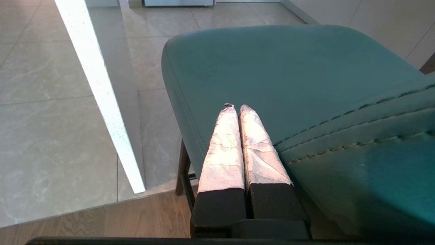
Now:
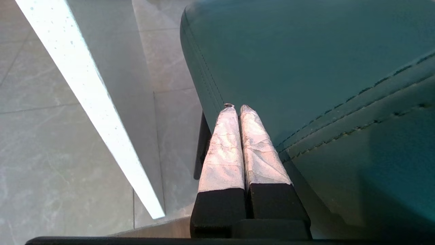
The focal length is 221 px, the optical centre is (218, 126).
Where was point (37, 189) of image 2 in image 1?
[27, 170]
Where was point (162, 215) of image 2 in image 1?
[143, 190]
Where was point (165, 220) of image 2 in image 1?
[145, 194]
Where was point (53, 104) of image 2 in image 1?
[43, 98]
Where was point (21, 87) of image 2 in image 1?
[12, 83]
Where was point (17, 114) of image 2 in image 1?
[8, 106]
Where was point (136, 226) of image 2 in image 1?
[119, 199]
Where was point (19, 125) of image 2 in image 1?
[10, 116]
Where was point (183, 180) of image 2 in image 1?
[162, 162]
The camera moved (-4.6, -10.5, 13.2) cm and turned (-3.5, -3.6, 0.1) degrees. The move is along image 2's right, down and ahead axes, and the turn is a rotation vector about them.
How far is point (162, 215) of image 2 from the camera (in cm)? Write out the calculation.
Match in image 1: (143, 190)
Lens distortion: small
Corrected for the turn = (143, 190) rotated by (3.5, 3.6, -0.1) degrees = (159, 175)
Shift in y = 175 - 215 = -40 px
Pixels from centre = 175 - 126 = 49 px
Depth = (focal length · move down - pixels from centre · move ahead) / shift = (221 · (-10.5) - 49 · 13.2) / (-40) = (-2320.5 - 646.8) / (-40) = -2967.3 / (-40) = 74.2 cm
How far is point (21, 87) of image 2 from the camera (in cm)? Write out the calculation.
Match in image 1: (12, 83)
Lens distortion: too large to triangulate
Depth by eye ≈ 109.4 cm
